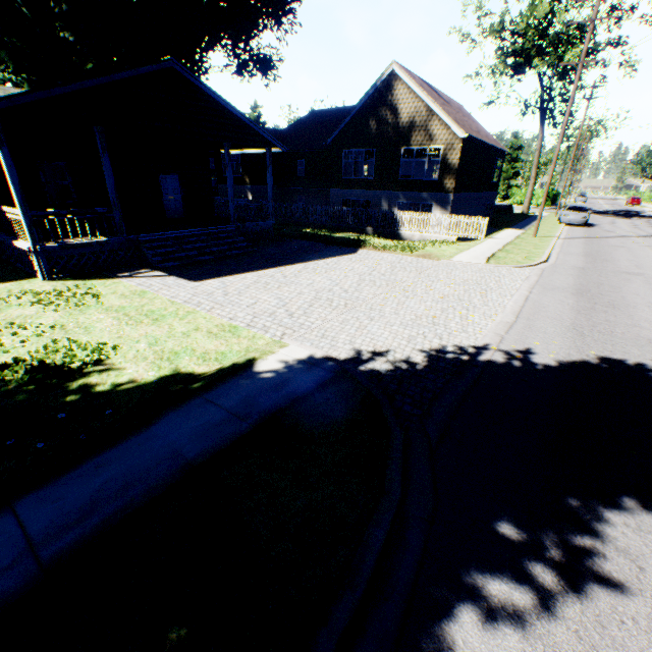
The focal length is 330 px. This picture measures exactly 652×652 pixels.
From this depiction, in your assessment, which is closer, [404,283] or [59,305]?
[59,305]

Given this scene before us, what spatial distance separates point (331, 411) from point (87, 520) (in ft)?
9.39

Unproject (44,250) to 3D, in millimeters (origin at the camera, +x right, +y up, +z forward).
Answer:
(-8668, 2335, 10031)

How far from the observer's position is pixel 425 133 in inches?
862

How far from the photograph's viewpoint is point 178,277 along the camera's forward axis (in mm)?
10945

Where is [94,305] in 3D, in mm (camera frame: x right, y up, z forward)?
(-6043, 545, 8500)

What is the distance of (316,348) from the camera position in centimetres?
630

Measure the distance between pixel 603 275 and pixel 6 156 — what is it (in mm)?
19755

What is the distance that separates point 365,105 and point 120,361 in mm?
25143

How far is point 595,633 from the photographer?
8.07 feet

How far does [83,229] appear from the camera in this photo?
13625 millimetres

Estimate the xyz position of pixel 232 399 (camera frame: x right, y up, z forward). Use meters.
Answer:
(-1.37, -1.09, 4.79)

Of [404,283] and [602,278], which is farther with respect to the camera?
[602,278]

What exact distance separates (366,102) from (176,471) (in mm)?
27046

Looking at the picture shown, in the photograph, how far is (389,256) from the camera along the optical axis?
48.9 ft

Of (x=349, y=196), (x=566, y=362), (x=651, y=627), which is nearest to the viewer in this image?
(x=651, y=627)

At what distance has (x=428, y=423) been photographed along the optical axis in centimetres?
454

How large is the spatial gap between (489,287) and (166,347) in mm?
9477

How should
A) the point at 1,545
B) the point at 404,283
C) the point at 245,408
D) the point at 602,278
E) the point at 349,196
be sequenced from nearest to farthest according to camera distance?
the point at 1,545
the point at 245,408
the point at 404,283
the point at 602,278
the point at 349,196

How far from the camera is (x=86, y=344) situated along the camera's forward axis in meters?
6.41

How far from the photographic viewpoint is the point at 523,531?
124 inches

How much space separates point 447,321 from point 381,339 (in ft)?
6.75

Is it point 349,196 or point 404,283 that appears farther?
point 349,196
